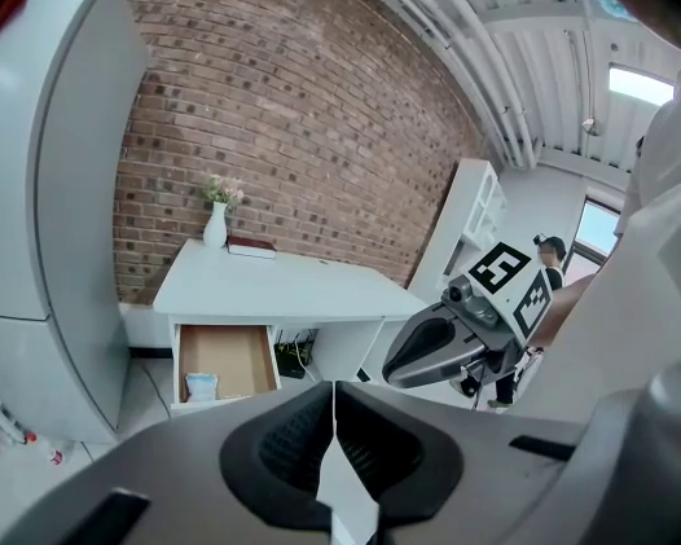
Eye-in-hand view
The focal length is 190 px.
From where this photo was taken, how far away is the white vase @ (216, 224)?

81.9 centimetres.

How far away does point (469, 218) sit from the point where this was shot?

148.0 centimetres.

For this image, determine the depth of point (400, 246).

169.0 centimetres.

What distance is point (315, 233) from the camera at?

122.7 centimetres.

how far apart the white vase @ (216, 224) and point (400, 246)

140.7 centimetres.

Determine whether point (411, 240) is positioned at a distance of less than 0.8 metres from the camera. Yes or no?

No.

